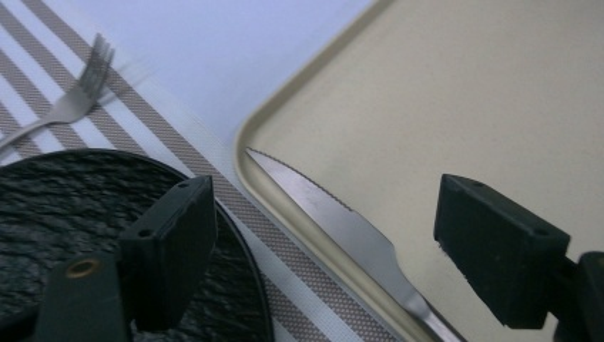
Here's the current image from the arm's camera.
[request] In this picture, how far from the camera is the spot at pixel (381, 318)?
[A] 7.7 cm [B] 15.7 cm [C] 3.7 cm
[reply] [B] 15.7 cm
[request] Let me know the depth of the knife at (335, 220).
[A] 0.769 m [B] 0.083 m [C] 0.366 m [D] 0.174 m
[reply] [D] 0.174 m
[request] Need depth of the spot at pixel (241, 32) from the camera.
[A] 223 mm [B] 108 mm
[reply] [A] 223 mm
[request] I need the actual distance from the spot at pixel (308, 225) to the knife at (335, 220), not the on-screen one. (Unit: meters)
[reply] 0.016 m.
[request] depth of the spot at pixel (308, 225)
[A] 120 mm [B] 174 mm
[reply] [B] 174 mm
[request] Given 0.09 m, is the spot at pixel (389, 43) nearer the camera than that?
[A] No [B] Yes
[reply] [A] No
